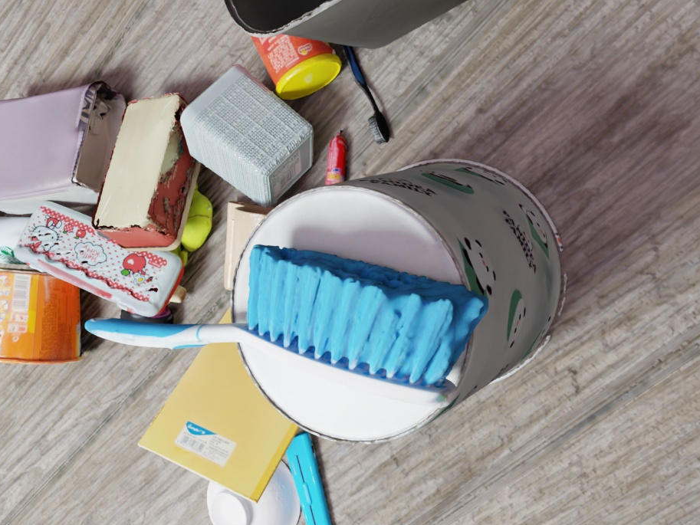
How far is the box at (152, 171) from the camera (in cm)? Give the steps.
Edge pixels: (172, 93), (132, 248)
Physical size across the line of sight ≈ 17.8 cm
Size in pixels = √((172 − 132)² + (248 − 93)²) = 160 px
Focal length ≈ 700 px
Depth = focal length × physical size / size in pixels = 700 × 17.8 / 160 = 77.9 cm
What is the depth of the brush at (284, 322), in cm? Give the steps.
Edge pixels: (86, 322), (447, 396)
Physical size across the line of sight ≈ 25.7 cm
Size in pixels = √((447 − 86)² + (396 − 322)²) = 369 px
Depth = focal length × physical size / size in pixels = 700 × 25.7 / 369 = 48.8 cm
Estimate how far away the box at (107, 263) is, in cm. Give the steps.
Edge pixels: (24, 227), (173, 294)
Physical size across the line of sight ≈ 19.0 cm
Size in pixels = √((173 − 24)² + (294 − 227)²) = 163 px
Depth = focal length × physical size / size in pixels = 700 × 19.0 / 163 = 81.6 cm
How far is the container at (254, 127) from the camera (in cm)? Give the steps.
Edge pixels: (198, 96), (299, 178)
Physical size across the line of sight ≈ 13.6 cm
Size in pixels = √((299 − 198)² + (178 − 96)²) = 130 px
Depth = focal length × physical size / size in pixels = 700 × 13.6 / 130 = 73.2 cm
